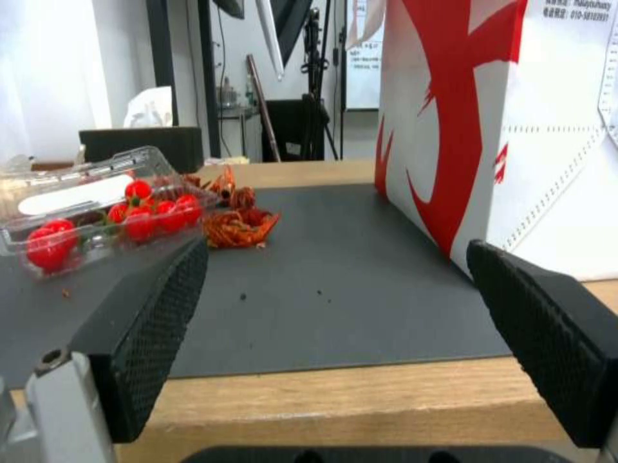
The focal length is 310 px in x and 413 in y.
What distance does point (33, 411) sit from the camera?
0.201 feet

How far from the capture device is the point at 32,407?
0.061m

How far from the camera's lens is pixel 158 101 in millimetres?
704

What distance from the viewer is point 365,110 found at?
104.90 inches

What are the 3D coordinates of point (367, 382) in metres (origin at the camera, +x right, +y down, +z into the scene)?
(0.034, 0.064, 0.180)

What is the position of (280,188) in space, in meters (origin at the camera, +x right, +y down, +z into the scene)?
(-0.051, -0.062, 0.560)

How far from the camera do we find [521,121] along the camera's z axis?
229mm

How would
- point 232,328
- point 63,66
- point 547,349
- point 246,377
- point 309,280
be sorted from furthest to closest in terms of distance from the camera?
point 63,66, point 309,280, point 232,328, point 246,377, point 547,349

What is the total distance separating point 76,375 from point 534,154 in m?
0.289

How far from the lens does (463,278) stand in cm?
27.6

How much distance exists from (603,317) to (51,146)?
3.138ft

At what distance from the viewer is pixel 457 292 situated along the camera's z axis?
25.9 centimetres

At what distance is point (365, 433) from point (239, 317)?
0.376 feet

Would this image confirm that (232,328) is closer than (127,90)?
Yes

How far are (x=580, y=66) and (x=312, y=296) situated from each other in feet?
0.792

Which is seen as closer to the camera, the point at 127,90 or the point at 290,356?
the point at 290,356

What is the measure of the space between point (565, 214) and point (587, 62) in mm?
88

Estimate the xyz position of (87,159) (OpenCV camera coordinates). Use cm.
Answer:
(-47.3, -12.1, 66.3)

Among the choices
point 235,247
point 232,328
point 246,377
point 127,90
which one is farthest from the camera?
point 127,90

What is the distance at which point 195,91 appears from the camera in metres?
1.187

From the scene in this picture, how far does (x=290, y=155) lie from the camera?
2.632 m

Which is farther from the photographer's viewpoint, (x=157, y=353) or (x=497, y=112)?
(x=497, y=112)

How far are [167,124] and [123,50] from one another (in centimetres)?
26.1
